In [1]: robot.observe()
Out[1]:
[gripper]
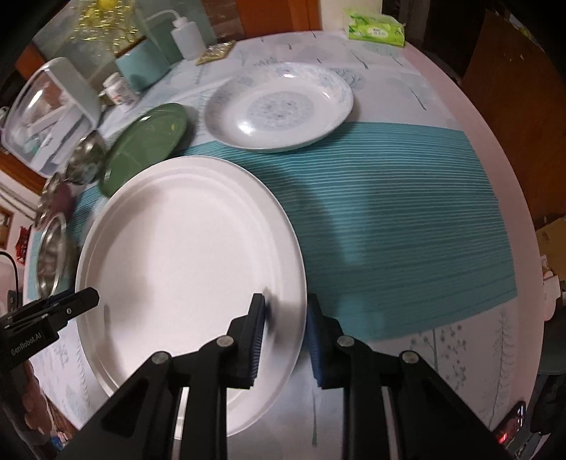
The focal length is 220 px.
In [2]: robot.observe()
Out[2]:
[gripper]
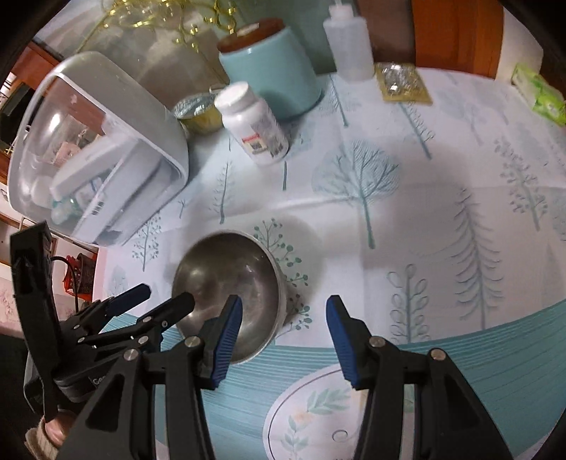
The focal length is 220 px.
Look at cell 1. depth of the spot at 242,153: 8.7 in
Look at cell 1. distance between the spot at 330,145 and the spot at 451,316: 8.2 in
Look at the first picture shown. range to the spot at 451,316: 5.7 in
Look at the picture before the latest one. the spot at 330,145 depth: 8.2 in
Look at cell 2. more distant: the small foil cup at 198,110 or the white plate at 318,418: the small foil cup
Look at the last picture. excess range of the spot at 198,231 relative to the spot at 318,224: 2.1 in
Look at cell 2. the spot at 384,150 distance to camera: 8.0 in
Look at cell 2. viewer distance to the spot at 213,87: 12.0 in
